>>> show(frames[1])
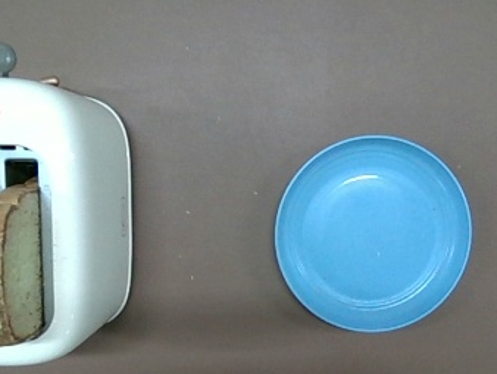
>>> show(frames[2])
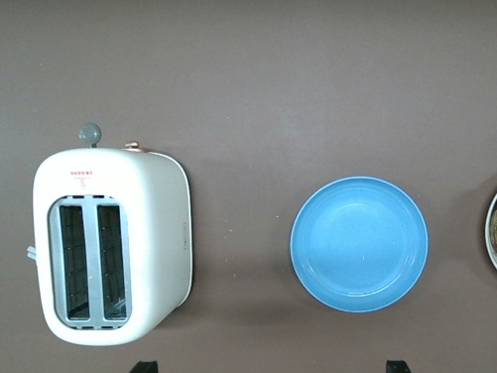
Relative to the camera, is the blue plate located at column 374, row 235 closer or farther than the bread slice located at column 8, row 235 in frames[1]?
Farther.
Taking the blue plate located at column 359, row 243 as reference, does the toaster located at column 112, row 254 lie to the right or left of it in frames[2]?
Left.
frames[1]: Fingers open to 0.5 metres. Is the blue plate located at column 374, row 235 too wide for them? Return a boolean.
False
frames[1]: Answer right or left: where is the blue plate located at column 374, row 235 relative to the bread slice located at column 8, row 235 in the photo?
Right.
